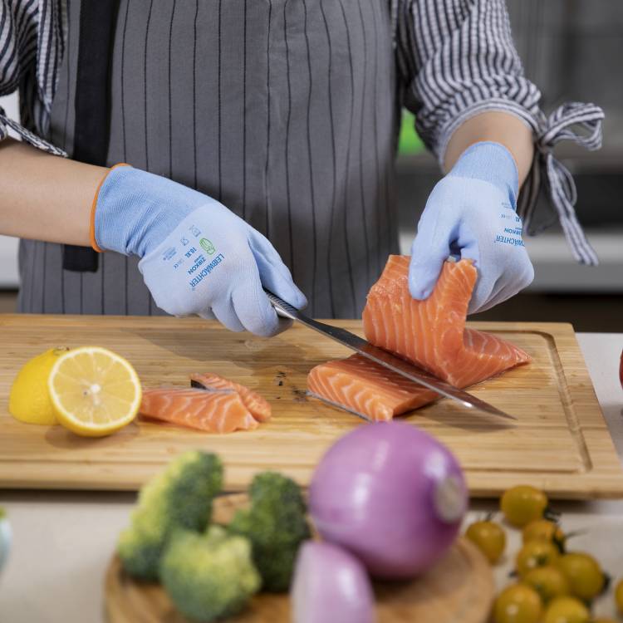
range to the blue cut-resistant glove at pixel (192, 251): 107.6 centimetres
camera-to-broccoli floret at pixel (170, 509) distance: 76.7 centimetres
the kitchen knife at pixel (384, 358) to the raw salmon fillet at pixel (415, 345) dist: 2.9 centimetres
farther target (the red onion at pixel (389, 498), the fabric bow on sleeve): the fabric bow on sleeve
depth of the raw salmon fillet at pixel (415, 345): 105.7 centimetres
